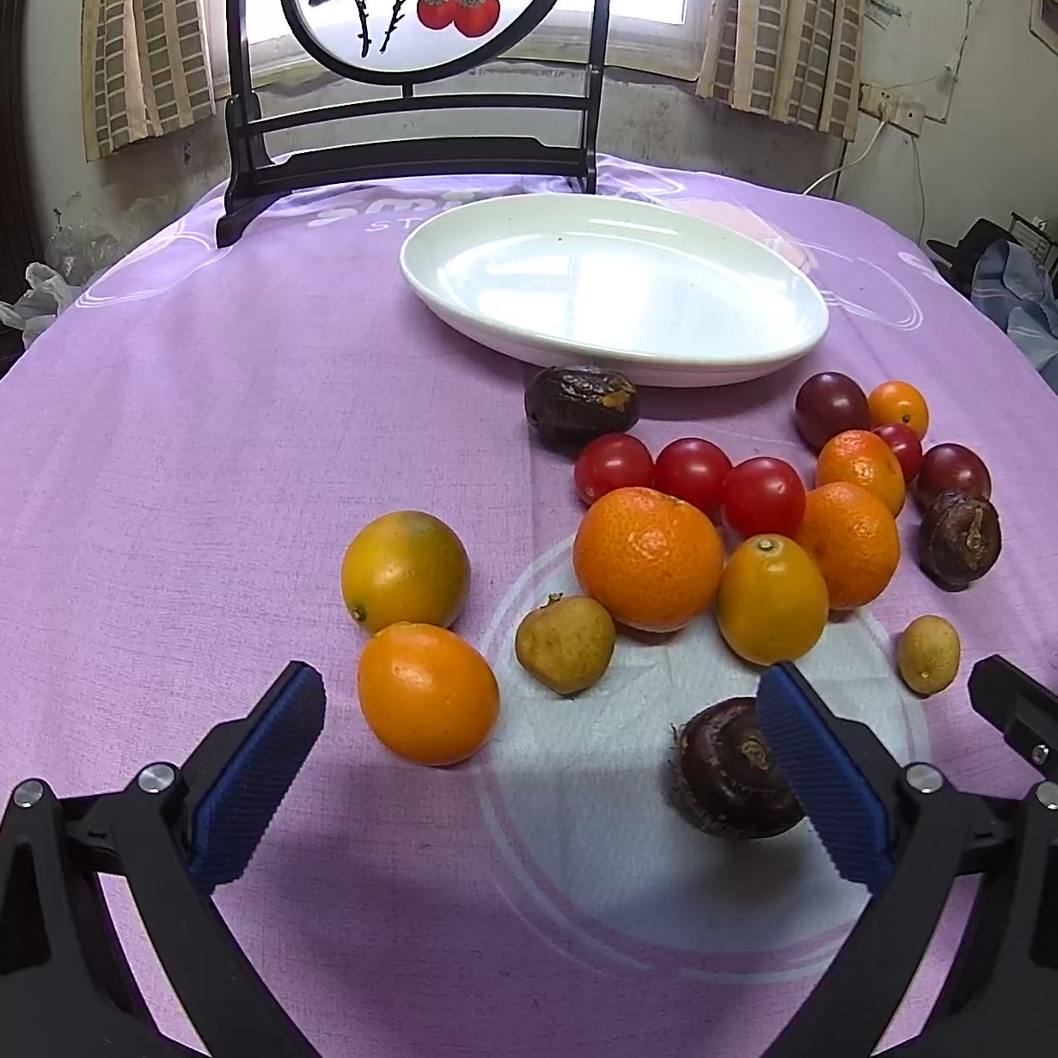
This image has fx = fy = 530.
<question>gripper aperture needed for the round orange fruit @ 650,557 in centimeters?</question>
<answer>about 4.4 centimetres</answer>
